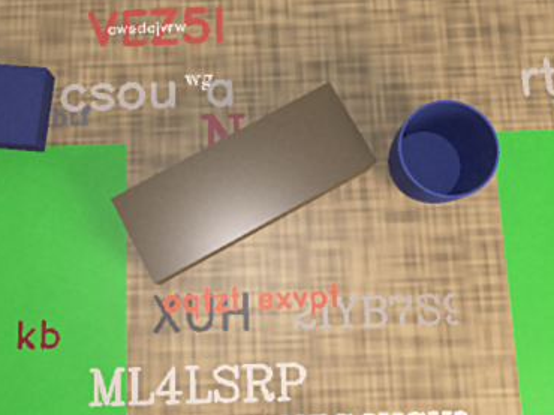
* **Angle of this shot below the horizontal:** 82 degrees
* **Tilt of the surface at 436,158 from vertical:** 90 degrees
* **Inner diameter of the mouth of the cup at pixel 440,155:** 5.0 cm
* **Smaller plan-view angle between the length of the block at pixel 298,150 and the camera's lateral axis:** 29 degrees
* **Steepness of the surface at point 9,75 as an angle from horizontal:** 0 degrees
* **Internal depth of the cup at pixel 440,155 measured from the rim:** 4.7 cm
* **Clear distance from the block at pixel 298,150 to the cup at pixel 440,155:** 0.7 cm
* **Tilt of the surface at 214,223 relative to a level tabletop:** 0 degrees
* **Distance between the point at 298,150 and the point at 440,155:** 9.0 cm
